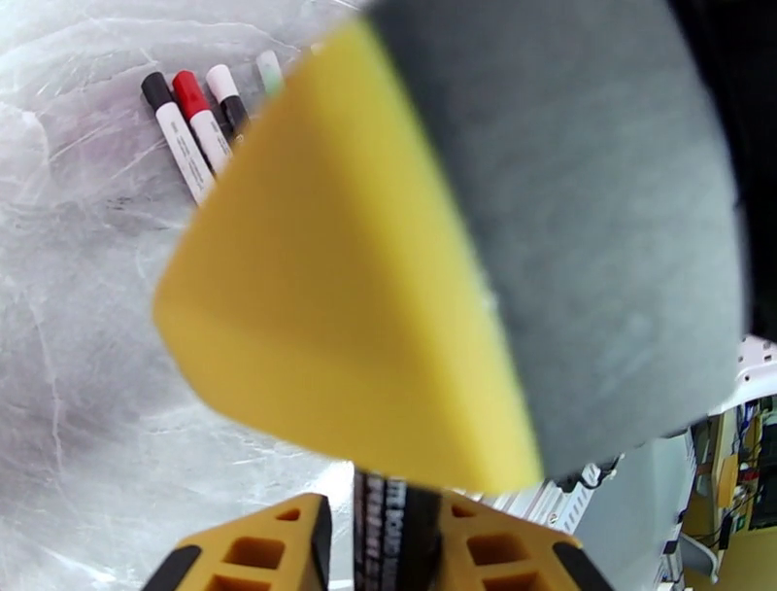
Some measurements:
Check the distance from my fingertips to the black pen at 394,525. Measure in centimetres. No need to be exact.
3 cm
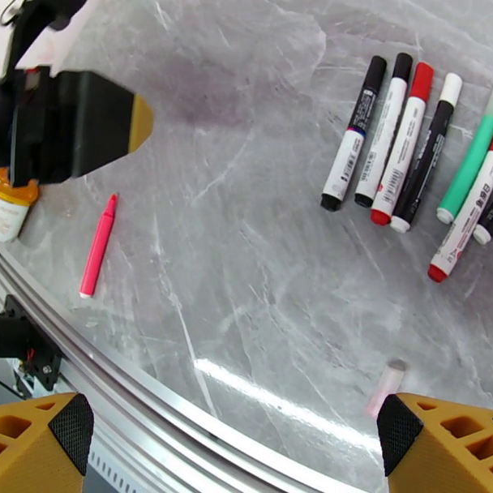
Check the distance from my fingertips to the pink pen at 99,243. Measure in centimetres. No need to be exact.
32 cm
